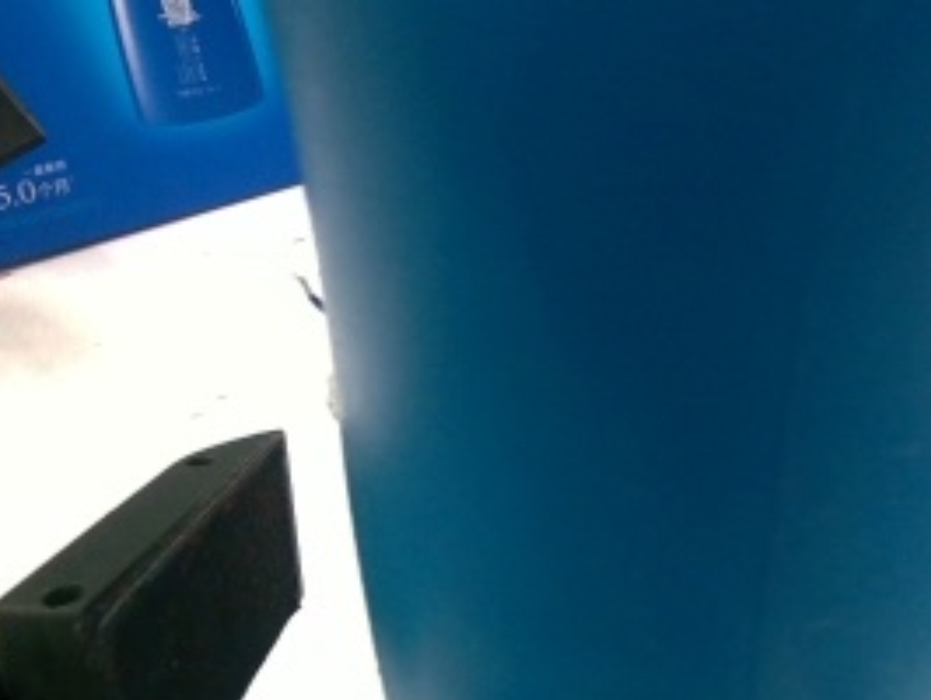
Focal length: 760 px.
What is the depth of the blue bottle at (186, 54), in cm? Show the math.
Physical size ~ 6.1 cm
Opposite edges: (128, 66), (249, 42)
Apparent size = sqrt((249 - 128)**2 + (66 - 42)**2) = 123 px
Depth = focal length * physical size / apparent size = 760 * 6.1 / 123 = 37.7 cm
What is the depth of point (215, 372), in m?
0.261
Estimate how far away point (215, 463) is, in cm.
8.7
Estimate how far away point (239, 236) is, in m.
0.375
